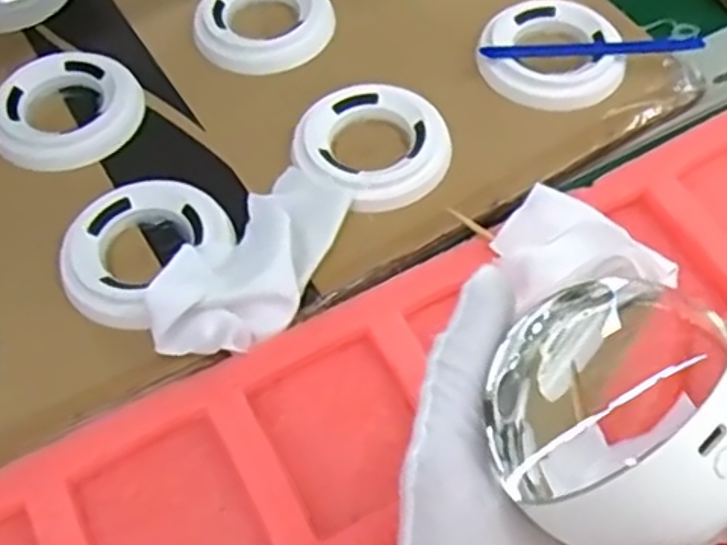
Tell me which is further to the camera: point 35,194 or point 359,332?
point 35,194

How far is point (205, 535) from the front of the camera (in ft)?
0.978

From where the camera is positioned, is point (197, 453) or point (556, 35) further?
point (556, 35)

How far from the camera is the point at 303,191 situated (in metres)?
0.372

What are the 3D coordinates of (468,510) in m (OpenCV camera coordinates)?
(0.028, 0.064, 0.226)

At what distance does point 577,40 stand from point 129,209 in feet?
0.771

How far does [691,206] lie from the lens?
1.174 ft

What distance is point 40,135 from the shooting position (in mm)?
400

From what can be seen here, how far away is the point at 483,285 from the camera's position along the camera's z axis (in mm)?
252

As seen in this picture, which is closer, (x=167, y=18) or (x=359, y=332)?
(x=359, y=332)

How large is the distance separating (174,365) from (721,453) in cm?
20.5

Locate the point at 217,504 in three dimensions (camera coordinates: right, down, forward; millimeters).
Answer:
(-52, 83, 302)

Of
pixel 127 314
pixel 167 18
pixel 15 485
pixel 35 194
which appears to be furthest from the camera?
pixel 167 18

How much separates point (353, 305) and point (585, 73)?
0.168 m

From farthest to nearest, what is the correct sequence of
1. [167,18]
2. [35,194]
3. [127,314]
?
[167,18], [35,194], [127,314]

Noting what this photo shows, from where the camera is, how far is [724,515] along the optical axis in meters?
0.210

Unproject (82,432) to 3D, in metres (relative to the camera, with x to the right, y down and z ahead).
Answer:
(-0.105, 0.060, 0.318)

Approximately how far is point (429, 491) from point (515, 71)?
0.242 m

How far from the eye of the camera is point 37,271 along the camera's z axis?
0.360m

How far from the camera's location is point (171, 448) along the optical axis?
311 millimetres

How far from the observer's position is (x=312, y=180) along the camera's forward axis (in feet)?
1.229

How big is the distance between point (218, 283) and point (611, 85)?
0.212 m

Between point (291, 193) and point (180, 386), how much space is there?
0.101 meters
